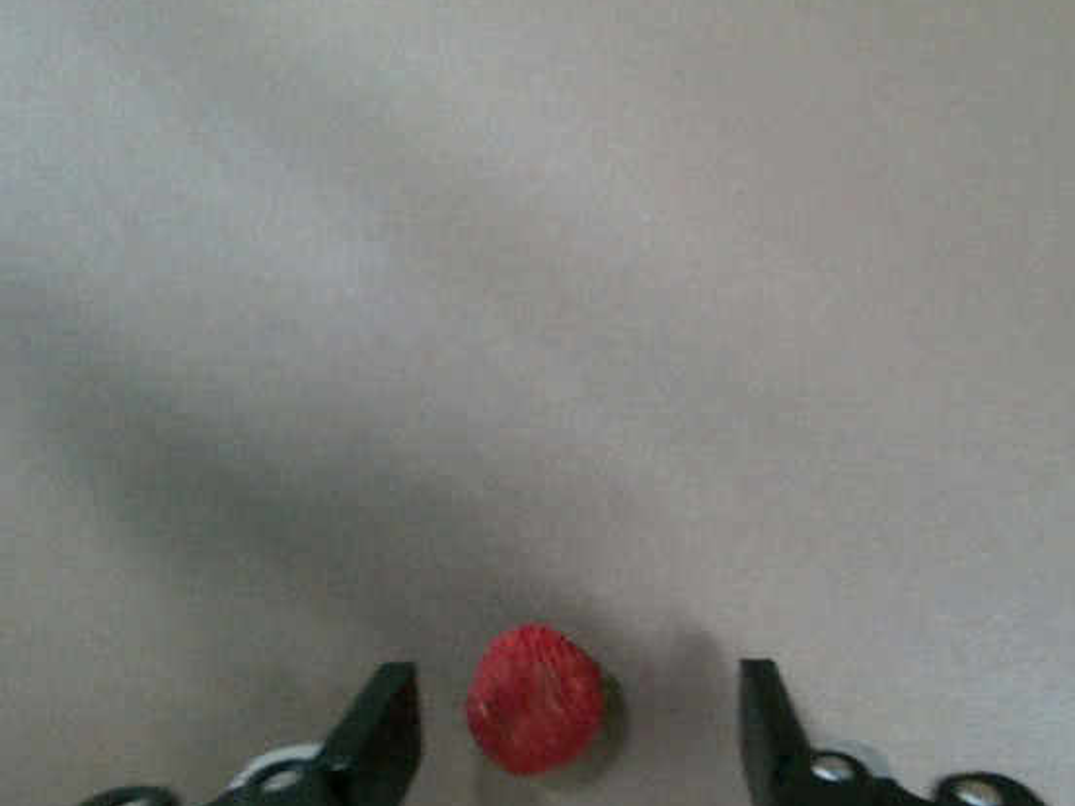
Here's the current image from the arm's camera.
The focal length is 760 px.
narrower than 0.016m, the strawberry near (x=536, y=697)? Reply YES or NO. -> NO
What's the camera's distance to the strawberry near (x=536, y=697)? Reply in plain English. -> The strawberry near (x=536, y=697) appears at a camera distance of 16.6cm.
